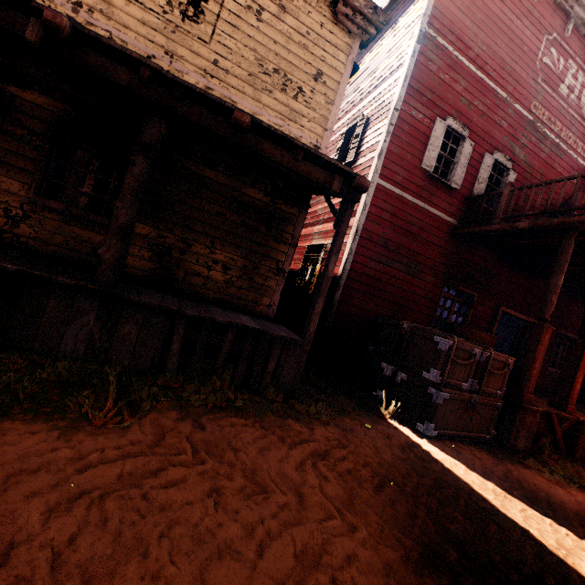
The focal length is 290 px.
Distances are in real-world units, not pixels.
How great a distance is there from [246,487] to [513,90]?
39.3 ft

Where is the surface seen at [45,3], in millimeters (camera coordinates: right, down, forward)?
(-3956, -4629, 4680)

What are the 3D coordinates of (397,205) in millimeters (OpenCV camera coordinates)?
(2730, -2277, 7629)

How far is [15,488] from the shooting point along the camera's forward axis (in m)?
1.83

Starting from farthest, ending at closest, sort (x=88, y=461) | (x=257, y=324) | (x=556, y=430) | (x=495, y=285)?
(x=495, y=285) → (x=556, y=430) → (x=257, y=324) → (x=88, y=461)

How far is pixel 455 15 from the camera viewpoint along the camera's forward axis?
762 centimetres

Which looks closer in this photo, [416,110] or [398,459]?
[398,459]

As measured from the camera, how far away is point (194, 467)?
2523 millimetres

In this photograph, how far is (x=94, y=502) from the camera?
1.92 m

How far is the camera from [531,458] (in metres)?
5.56

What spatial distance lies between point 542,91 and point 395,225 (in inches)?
270

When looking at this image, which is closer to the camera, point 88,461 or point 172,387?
point 88,461

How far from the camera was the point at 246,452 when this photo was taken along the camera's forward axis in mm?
2957

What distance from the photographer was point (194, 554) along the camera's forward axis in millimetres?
1783

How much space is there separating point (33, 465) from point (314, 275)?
715cm

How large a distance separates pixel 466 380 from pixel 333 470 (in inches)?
145

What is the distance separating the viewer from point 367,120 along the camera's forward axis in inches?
332

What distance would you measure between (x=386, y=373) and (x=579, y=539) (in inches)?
132

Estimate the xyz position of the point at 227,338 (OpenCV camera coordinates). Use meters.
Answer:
(-0.99, 0.70, 4.41)

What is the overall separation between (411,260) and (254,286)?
4.46 m

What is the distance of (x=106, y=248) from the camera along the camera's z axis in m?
3.82

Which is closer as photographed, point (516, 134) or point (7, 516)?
point (7, 516)

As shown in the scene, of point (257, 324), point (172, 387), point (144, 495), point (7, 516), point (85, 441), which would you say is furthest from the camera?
point (257, 324)
